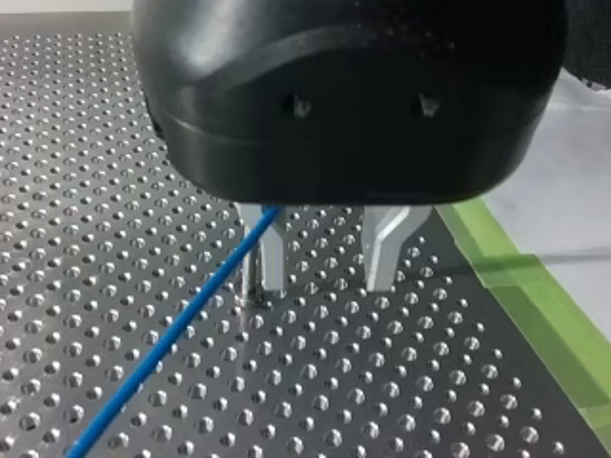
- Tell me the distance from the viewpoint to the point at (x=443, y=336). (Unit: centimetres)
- 34.1 centimetres or so.
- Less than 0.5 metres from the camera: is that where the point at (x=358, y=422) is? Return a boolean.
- true
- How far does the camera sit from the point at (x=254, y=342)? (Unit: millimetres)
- Approximately 322 millimetres.
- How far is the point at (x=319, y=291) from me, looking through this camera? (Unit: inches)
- Its depth is about 14.1 inches.
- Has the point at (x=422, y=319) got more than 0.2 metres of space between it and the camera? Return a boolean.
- true
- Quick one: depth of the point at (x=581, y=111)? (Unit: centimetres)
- It's roughly 62.5 centimetres from the lens.
